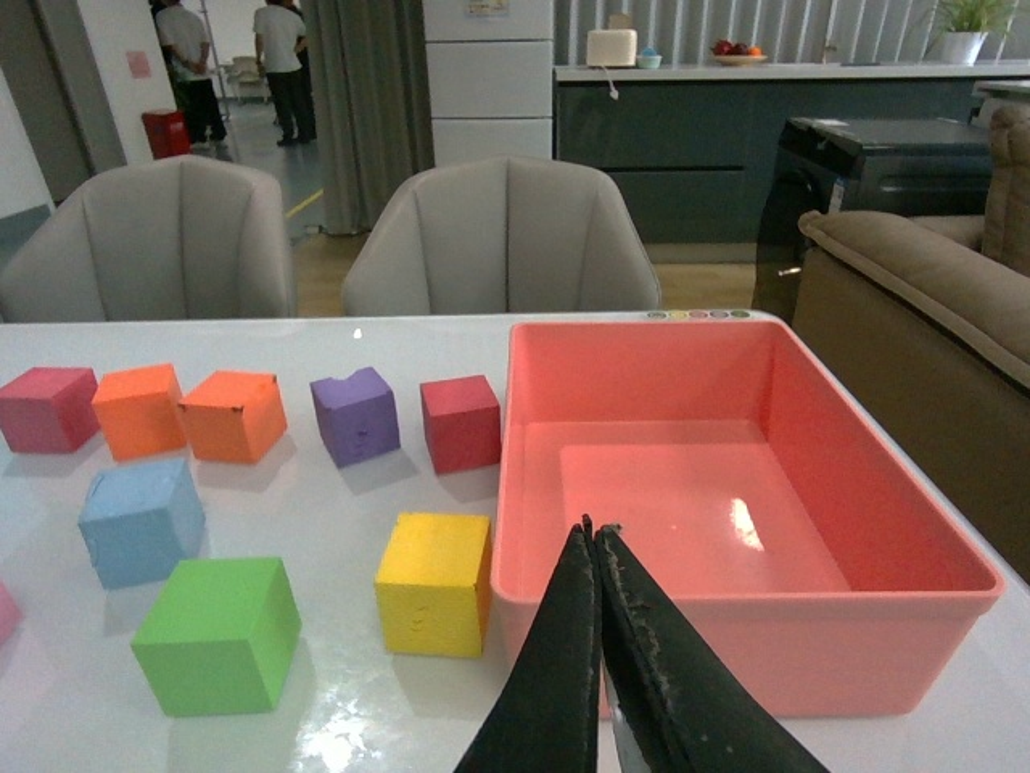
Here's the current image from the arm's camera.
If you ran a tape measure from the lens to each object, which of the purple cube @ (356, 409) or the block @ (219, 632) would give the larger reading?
the purple cube

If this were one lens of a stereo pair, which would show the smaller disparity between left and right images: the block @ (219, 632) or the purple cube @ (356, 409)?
the purple cube

